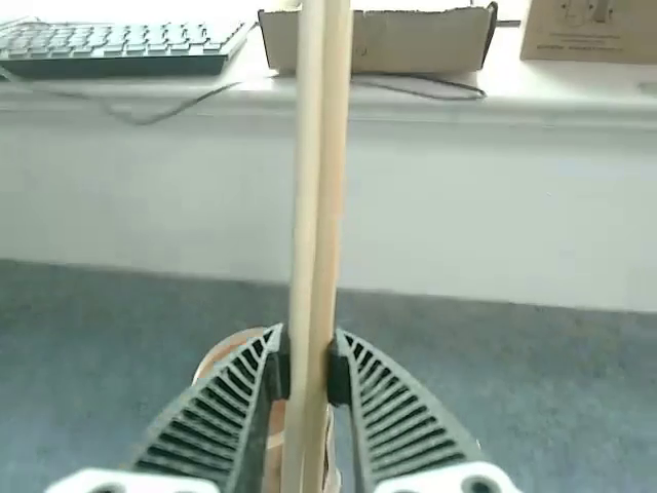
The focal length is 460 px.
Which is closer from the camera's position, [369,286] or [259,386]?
[259,386]

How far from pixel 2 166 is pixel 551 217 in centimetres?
62.1

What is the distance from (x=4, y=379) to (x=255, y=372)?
0.540 m

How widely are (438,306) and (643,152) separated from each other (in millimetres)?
257

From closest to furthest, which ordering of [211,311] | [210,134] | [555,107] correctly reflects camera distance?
[555,107], [210,134], [211,311]

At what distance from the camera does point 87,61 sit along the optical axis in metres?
0.423

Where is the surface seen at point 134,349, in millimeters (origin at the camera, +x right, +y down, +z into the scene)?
(-233, 116, 526)

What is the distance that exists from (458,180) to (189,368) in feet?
1.130

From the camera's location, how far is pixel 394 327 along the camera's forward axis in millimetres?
529

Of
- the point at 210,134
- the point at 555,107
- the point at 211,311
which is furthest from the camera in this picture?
the point at 211,311

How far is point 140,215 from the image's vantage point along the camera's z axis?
0.567m

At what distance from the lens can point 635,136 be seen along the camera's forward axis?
393 millimetres

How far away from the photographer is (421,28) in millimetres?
355

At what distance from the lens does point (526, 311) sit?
1.754 feet

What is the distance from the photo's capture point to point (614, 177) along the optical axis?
1.385 ft

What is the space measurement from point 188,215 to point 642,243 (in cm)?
49.4

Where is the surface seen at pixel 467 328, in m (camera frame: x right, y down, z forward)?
(0.143, 0.091, 0.523)

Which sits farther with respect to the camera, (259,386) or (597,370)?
(597,370)

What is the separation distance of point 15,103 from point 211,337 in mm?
316

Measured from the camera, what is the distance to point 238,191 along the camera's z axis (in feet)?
1.688

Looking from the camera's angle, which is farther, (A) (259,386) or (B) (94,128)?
(B) (94,128)

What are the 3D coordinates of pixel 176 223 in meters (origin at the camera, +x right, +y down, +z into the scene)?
(-0.201, -0.029, 0.566)

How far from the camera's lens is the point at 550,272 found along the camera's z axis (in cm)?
51.2
